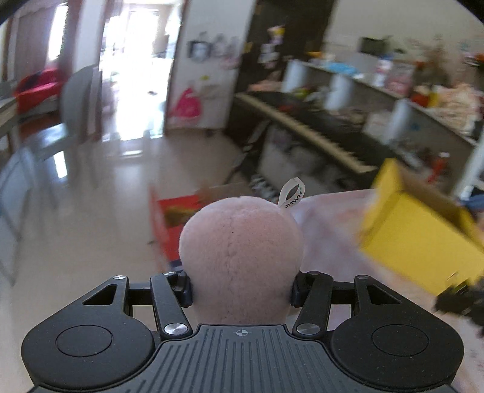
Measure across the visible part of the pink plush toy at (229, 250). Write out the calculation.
True size: about 6.4 cm
Edges: (179, 250), (303, 251)
Size in pixels = sqrt((303 - 179)^2 + (251 - 250)^2) = 124 px
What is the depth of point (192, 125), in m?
2.397
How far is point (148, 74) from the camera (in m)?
1.987
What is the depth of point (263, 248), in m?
0.102
